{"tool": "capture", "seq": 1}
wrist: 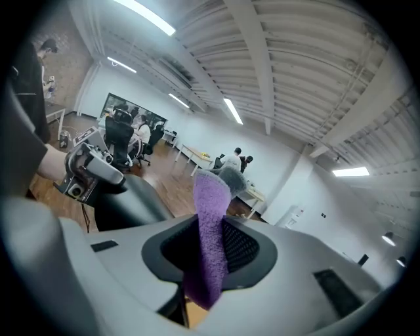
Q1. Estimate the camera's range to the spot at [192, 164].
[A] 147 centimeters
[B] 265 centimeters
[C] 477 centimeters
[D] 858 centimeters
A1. [C] 477 centimeters

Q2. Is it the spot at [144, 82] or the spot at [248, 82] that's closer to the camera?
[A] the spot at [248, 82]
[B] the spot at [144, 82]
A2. [A] the spot at [248, 82]

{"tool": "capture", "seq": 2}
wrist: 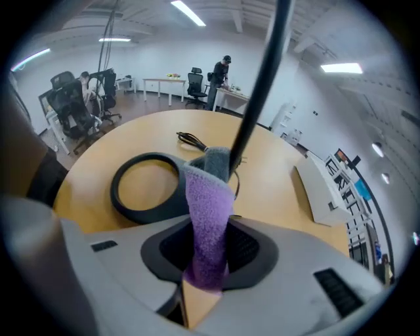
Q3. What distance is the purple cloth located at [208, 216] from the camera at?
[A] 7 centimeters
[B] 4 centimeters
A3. [A] 7 centimeters

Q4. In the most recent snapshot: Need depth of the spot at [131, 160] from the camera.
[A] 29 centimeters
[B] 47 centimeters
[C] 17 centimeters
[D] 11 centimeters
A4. [C] 17 centimeters

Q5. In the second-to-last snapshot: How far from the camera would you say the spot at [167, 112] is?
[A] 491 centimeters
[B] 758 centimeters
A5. [A] 491 centimeters

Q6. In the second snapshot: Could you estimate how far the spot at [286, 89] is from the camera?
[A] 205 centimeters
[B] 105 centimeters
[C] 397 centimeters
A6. [A] 205 centimeters

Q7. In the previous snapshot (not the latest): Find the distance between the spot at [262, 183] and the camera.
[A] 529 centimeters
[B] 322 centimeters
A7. [B] 322 centimeters

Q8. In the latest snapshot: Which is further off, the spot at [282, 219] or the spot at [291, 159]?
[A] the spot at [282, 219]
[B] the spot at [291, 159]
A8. [B] the spot at [291, 159]

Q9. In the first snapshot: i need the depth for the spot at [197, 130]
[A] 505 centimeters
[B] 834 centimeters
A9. [A] 505 centimeters

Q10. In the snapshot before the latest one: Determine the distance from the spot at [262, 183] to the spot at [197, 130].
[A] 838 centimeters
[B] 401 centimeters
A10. [B] 401 centimeters

